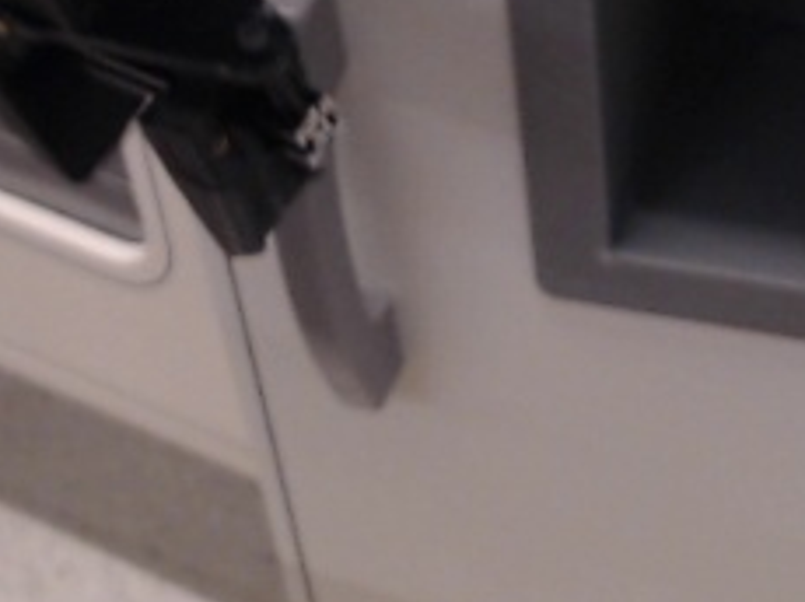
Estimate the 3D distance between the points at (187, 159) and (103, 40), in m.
0.028
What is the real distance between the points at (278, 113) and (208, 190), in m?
0.028
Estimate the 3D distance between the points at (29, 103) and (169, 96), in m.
0.049
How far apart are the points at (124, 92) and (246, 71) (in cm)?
9.2
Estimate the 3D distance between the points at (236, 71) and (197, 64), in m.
0.008
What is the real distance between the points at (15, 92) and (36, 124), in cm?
1.0
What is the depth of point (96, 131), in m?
0.442
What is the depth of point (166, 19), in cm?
37.2
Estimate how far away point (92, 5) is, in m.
0.373
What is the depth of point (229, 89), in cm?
38.0
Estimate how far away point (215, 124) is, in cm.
38.0
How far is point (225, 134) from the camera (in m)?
0.384
